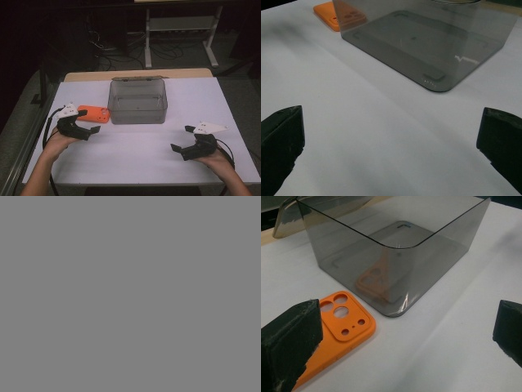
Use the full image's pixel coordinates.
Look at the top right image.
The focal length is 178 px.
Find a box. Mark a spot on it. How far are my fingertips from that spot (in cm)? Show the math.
Where the fingertips would meet: at (386, 108), depth: about 11.2 cm
Box: at (444, 24), depth: about 15.5 cm
Forward = object depth - fingertip depth = 15.5 - 11.2 = 4.3 cm
Right of the fingertips: about 5.5 cm
Down from the fingertips: about -7.1 cm
Total distance = sqrt(forward^2 + right^2 + down^2) = sqrt(4.3^2 + 5.5^2 + (-7.1)^2) = 10.0 cm
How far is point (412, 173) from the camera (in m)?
0.148
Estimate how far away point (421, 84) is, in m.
0.215
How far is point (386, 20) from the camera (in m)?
0.205
